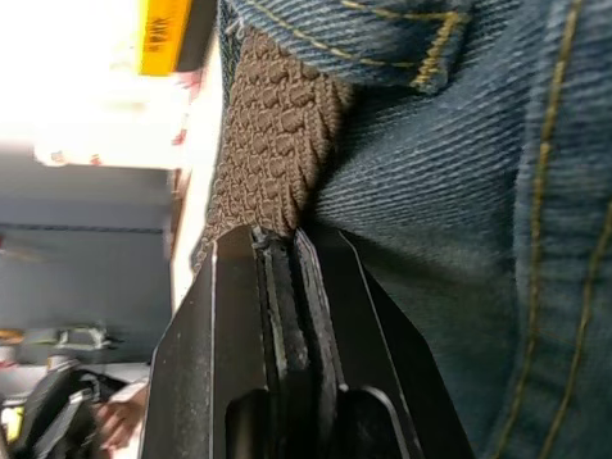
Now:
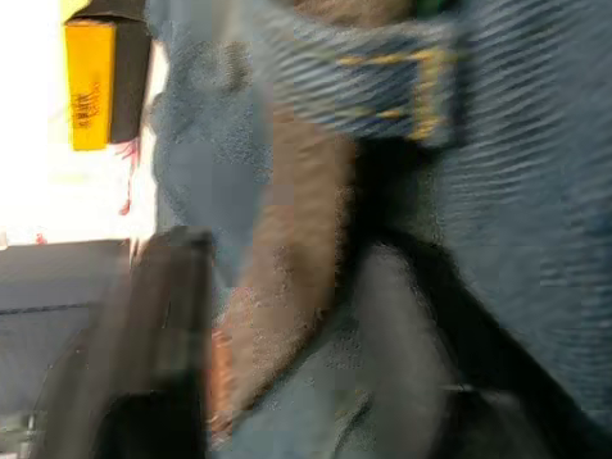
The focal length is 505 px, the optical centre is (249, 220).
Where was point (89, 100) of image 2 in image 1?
[163, 24]
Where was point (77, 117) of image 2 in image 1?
[149, 40]
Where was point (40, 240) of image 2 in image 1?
[95, 161]
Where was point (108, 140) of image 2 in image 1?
[174, 67]
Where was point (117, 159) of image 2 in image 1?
[178, 88]
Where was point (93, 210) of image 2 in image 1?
[146, 139]
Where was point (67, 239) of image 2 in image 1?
[120, 163]
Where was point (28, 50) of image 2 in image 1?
out of view
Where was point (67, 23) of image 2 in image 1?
out of view
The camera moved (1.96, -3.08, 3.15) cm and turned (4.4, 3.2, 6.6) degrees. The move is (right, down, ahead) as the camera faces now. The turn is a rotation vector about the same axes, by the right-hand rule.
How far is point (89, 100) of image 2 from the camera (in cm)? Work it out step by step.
Match in image 1: (163, 24)
Lens distortion: small
Without the rotation = (163, 24) rotated by (-4.4, -3.2, -6.6) degrees = (117, 78)
Parallax in x = 117 − 89 = 28 px
Pixels from centre = 117 − 249 = -132 px
Depth = (focal length × move right − pixels from centre × move ahead) ÷ parallax = (505 × 1.96 − (-132) × 3.15) ÷ 28 = (989.8 − (-415.8)) ÷ 28 = 1405.6 ÷ 28 = 50.2 cm
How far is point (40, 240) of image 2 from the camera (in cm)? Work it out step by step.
Match in image 1: (95, 161)
Lens distortion: small
Without the rotation = (95, 161) rotated by (-4.4, -3.2, -6.6) degrees = (61, 219)
Parallax in x = 61 − 40 = 21 px
Pixels from centre = 61 − 249 = -188 px
Depth = (focal length × move right − pixels from centre × move ahead) ÷ parallax = (505 × 1.96 − (-188) × 3.15) ÷ 21 = (989.8 − (-592.2)) ÷ 21 = 1582 ÷ 21 = 75.3 cm
